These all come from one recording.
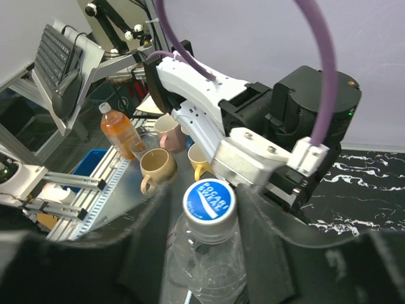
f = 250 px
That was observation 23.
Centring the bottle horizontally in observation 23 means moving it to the right.
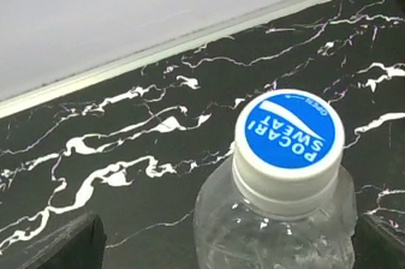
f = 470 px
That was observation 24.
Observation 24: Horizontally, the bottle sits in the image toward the right.
